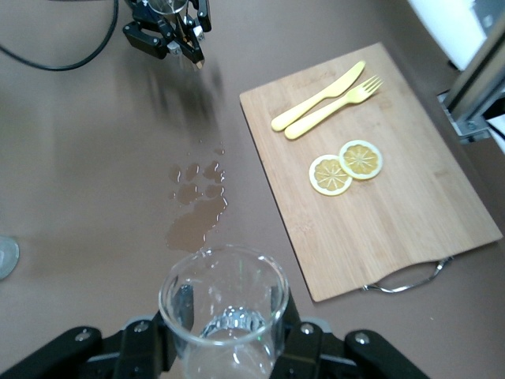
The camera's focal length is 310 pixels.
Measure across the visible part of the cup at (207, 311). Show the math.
True size ≈ 5.2 cm
Opposite edges: (160, 311), (283, 311)
Apparent size = 283 - 160 = 123 px
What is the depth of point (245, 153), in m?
0.469
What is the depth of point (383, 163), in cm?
40.9
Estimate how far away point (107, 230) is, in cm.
46.5
